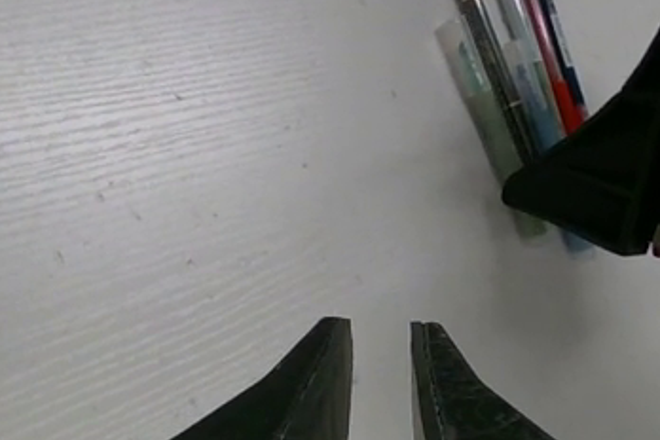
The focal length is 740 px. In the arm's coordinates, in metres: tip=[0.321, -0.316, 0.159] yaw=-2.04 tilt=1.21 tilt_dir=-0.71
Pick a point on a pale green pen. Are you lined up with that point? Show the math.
Pale green pen: at (463, 61)
Going straight down, the gripper lands at: (174, 383)
Error right in the image: about 0.127 m
Error up in the image: about 0.161 m
Image right, in the arm's axes = (cos(yaw), sin(yaw)) = (cos(-2.04), sin(-2.04)) = (-0.452, -0.892)
Image up, in the arm's axes = (-sin(yaw), cos(yaw)) = (0.892, -0.452)
Move = error right * image right + error up * image up = 0.127 * (-0.452, -0.892) + 0.161 * (0.892, -0.452) = (0.086, -0.186) m
Target = tip + move = (0.321, -0.316) + (0.086, -0.186) = (0.407, -0.502) m
Distance to move = sqrt(0.086^2 + (-0.186)^2) = 0.205 m
Lined up (within 0.02 m)? 0.205 >= 0.02, so no
